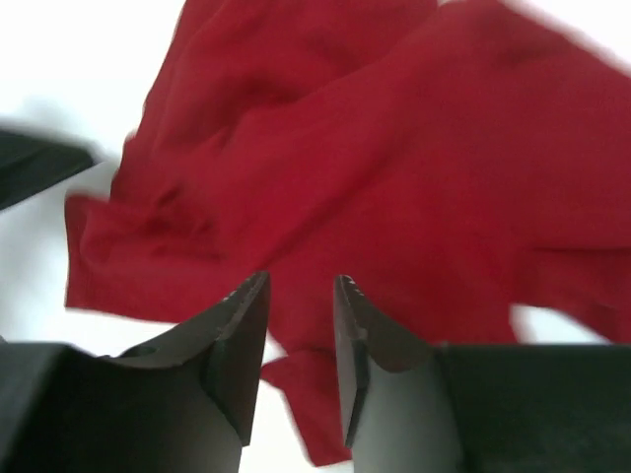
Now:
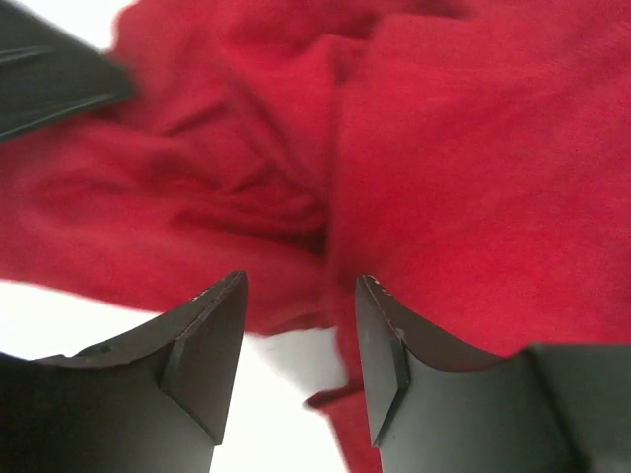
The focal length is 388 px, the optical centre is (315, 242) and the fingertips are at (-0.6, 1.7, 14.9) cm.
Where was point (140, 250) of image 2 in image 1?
[152, 278]
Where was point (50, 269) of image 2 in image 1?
[105, 299]
